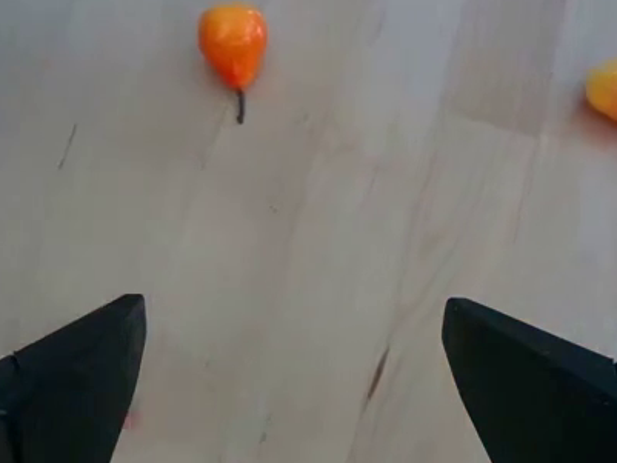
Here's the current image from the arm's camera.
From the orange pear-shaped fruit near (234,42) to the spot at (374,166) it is 8.3 centimeters.
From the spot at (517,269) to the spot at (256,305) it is 11.3 centimeters.
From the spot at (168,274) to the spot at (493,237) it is 14.2 centimeters.
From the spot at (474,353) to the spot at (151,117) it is 18.5 centimeters.
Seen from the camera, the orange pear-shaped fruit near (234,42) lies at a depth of 21.4 centimeters.
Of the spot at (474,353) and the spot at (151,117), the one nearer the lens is the spot at (474,353).
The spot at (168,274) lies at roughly 21.2 centimeters from the camera.
